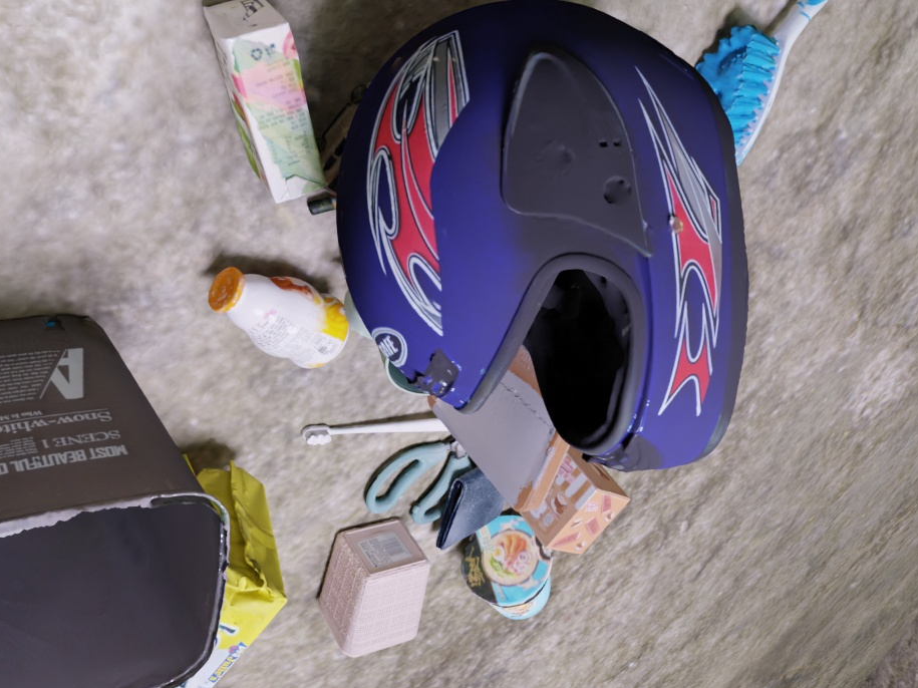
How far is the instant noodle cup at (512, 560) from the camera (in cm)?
113.1
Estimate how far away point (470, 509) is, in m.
1.031
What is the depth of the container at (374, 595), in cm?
98.9
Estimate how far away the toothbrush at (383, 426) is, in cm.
89.5
